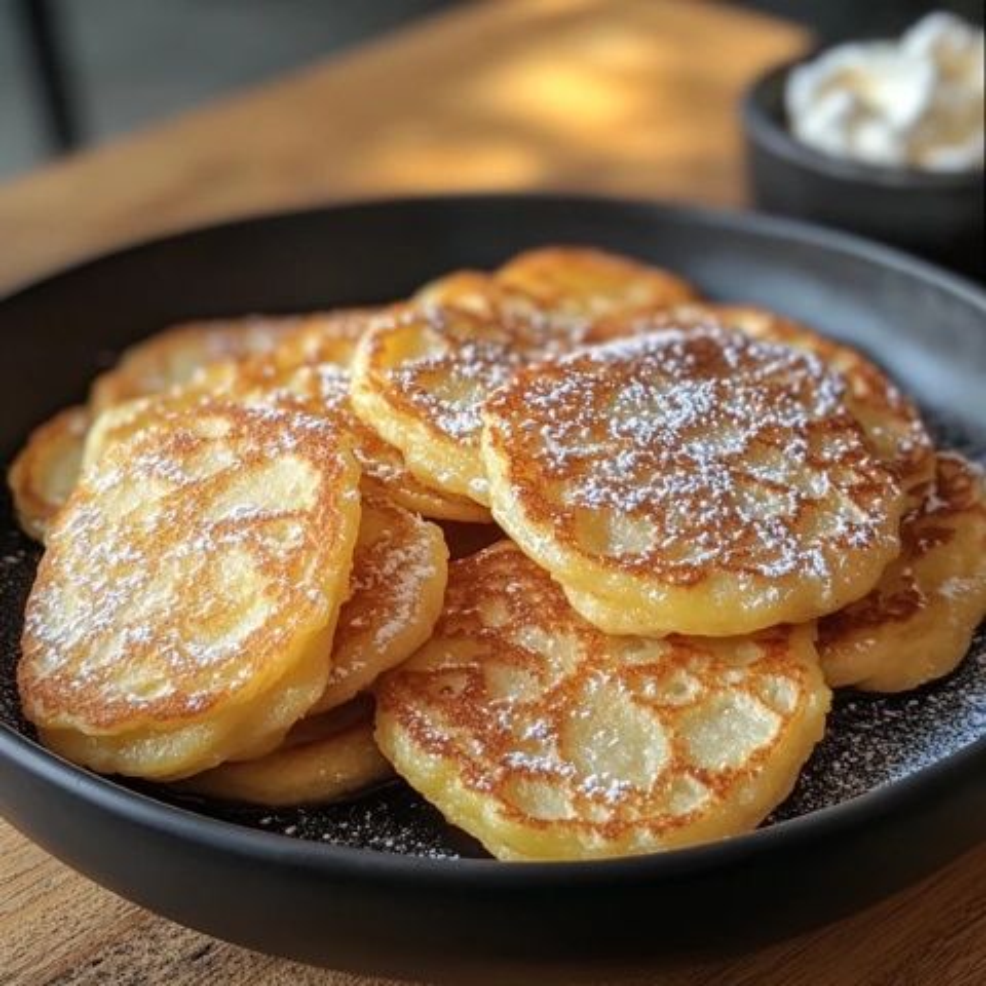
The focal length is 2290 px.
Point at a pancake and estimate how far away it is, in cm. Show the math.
Position in the image: (594, 724)
Endpoints: (381, 699), (812, 748)
Apparent size = sqrt((812 - 381)^2 + (748 - 699)^2) = 434 px
Actual size: about 7.8 cm
Distance = focal length * actual size / apparent size = 2290 * 7.8 / 434 = 41.2 cm
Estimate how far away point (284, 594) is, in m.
0.41
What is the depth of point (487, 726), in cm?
41.1
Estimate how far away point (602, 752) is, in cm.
41.0
